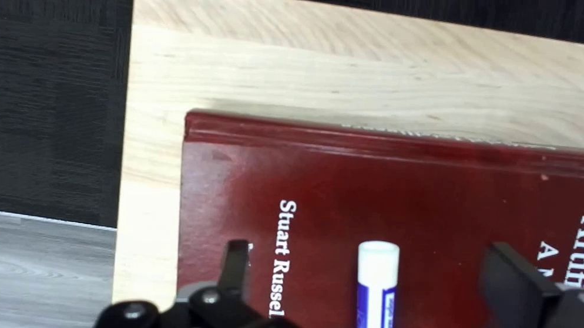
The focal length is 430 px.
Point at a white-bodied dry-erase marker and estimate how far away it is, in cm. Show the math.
Position in the image: (378, 253)
Edges: (357, 293), (395, 296)
Span in the image = √((395 − 357)² + (296 − 293)²) = 38 px
True span ≈ 1.7 cm
Distance from the camera = focal length × true span / span in the image = 430 × 1.7 / 38 = 19.2 cm
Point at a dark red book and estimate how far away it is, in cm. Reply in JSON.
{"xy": [430, 194], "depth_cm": 20.7}
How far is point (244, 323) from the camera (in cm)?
10.1
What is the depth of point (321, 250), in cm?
21.4
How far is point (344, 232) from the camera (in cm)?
21.2
